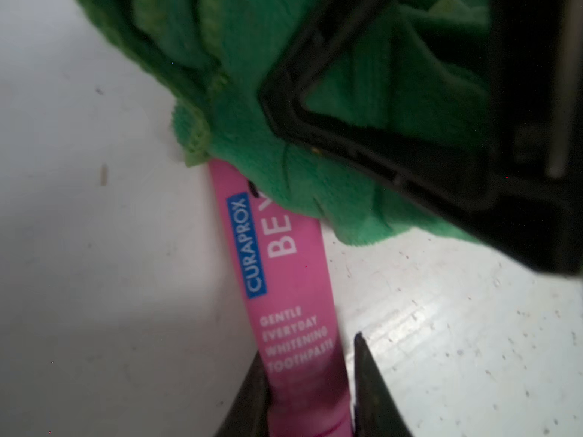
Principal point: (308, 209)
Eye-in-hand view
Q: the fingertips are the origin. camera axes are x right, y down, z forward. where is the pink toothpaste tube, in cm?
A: (-1.2, -4.1, -0.9)
